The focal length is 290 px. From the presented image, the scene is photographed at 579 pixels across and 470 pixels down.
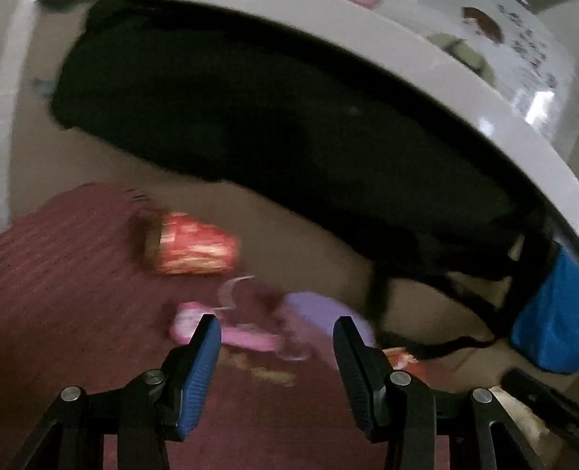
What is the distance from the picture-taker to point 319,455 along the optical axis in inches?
7.36

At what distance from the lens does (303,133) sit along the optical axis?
273 mm

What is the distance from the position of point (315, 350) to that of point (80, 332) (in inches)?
9.22

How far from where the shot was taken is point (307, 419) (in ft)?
0.71

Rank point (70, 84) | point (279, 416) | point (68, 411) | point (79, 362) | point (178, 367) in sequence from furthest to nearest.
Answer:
point (70, 84) → point (279, 416) → point (79, 362) → point (178, 367) → point (68, 411)

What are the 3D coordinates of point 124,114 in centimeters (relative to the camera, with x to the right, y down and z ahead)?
(-18.8, -14.1, 27.3)

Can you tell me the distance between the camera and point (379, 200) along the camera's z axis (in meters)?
0.28

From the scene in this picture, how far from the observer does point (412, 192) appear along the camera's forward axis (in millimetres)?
271

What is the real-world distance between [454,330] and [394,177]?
248mm

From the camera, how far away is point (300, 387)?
0.24 metres

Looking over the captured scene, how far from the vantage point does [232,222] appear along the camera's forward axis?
348 mm

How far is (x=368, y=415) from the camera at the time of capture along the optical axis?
66 millimetres

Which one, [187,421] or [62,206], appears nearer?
[187,421]

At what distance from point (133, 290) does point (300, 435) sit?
7.98 inches

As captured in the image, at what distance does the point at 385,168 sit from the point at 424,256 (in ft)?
0.34

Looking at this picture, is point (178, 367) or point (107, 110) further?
point (107, 110)

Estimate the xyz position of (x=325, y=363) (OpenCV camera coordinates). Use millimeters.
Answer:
(40, 137, 287)
